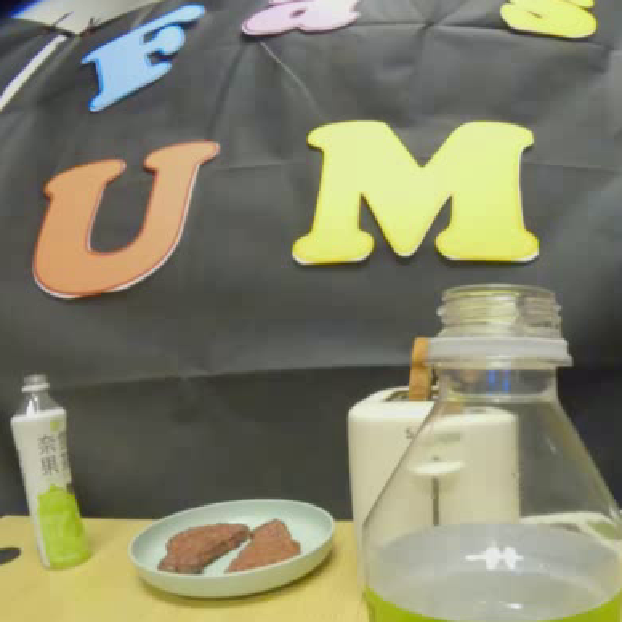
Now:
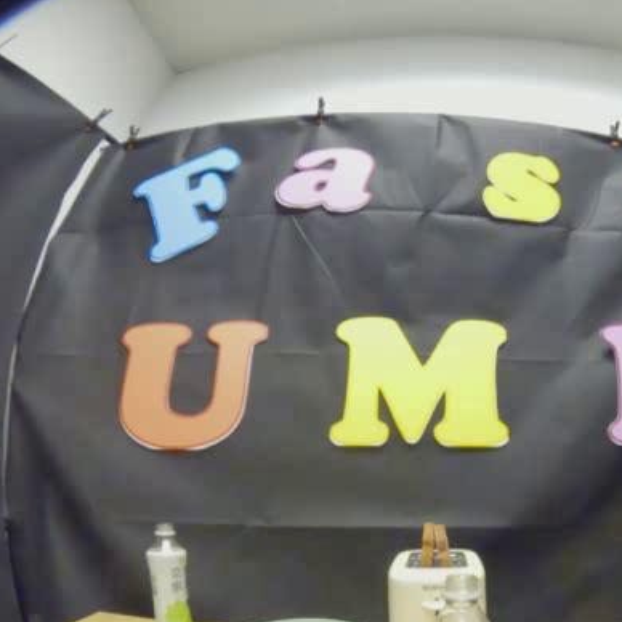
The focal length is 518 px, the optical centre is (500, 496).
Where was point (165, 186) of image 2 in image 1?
[117, 47]
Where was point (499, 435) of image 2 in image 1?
[525, 247]
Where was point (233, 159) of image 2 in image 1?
[197, 11]
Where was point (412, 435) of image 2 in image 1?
[406, 246]
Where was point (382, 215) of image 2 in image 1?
[373, 29]
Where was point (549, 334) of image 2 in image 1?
[589, 141]
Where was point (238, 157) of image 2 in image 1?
[203, 9]
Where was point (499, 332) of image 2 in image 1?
[524, 135]
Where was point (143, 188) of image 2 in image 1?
[92, 55]
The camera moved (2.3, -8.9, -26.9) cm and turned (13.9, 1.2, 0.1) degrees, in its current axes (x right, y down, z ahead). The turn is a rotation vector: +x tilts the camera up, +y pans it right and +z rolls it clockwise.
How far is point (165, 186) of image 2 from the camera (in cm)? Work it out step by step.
Match in image 1: (117, 47)
Lens distortion: too large to triangulate
Estimated depth ~ 78.5 cm
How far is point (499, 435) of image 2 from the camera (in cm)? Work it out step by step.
Match in image 1: (525, 247)
Lens distortion: too large to triangulate
Estimated depth ~ 95.1 cm
